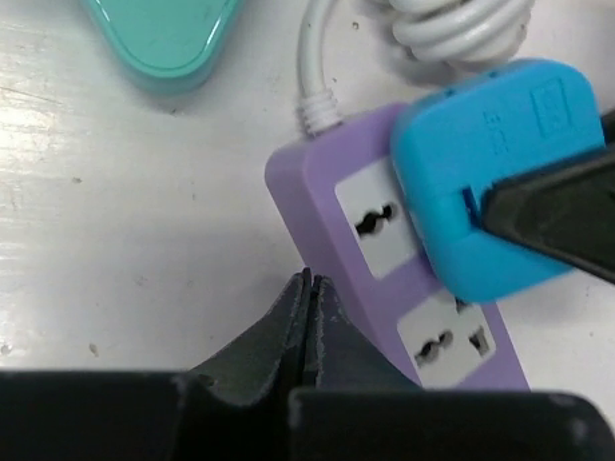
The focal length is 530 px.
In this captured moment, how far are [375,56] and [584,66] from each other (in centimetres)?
12.0

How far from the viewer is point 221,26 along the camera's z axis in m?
0.138

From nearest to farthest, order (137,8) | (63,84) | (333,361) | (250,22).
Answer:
(333,361)
(137,8)
(63,84)
(250,22)

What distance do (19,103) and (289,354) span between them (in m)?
0.115

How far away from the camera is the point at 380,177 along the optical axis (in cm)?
16.5

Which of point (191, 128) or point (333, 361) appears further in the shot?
point (191, 128)

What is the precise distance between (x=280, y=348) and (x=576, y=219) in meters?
0.099

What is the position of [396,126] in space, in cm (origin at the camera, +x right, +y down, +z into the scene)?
(2.7, -3.1, 15.5)

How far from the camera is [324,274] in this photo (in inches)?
6.96

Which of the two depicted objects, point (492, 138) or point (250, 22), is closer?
point (492, 138)

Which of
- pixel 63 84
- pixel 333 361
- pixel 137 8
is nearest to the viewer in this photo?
pixel 333 361

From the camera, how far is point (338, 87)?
7.54 inches

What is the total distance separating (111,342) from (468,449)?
0.151m

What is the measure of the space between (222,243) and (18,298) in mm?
61

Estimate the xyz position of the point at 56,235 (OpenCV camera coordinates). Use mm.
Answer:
(-73, 2, 156)

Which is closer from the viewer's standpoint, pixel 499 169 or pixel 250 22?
pixel 499 169

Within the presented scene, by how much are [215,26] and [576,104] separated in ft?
0.333

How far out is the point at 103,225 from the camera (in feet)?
0.529

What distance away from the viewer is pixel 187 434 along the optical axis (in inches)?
1.48

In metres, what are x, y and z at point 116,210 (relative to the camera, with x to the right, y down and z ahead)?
(-0.058, -0.006, 0.163)

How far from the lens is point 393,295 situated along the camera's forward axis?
6.61 inches

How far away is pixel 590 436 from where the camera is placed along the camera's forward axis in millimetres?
31

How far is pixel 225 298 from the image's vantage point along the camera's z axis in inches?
6.99
